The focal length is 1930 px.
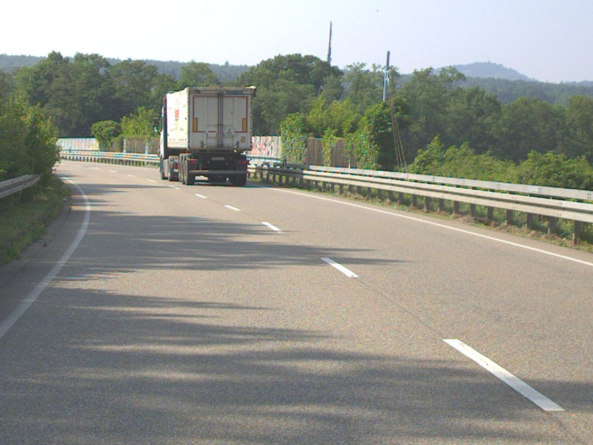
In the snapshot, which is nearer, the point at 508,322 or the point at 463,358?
the point at 463,358

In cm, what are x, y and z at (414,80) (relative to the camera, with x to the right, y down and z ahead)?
(470, -561, 7709)

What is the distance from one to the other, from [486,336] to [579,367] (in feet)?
7.09

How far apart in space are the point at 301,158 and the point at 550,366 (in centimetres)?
6579

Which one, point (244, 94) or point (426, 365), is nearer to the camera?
point (426, 365)

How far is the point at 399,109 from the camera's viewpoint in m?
78.3

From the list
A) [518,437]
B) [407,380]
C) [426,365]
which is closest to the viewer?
[518,437]

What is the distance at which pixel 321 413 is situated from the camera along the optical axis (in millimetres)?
11291

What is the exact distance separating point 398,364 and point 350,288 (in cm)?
750

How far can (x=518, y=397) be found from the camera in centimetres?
1213

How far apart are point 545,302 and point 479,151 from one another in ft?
167

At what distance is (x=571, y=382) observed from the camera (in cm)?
1296

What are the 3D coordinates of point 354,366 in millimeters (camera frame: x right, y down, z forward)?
(407, 1010, 13722)

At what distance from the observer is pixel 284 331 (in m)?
16.3

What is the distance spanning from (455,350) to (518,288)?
712cm

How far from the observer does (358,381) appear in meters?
12.8

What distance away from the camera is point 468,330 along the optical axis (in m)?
16.6

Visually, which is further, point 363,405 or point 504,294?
point 504,294

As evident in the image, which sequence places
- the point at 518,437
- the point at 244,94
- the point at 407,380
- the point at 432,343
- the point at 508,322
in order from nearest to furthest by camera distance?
the point at 518,437 → the point at 407,380 → the point at 432,343 → the point at 508,322 → the point at 244,94

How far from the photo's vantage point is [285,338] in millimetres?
15538

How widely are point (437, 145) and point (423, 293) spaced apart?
55543 mm

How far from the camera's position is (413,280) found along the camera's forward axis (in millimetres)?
22932

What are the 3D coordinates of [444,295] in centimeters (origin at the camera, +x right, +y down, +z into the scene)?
(158, 77, 2065)
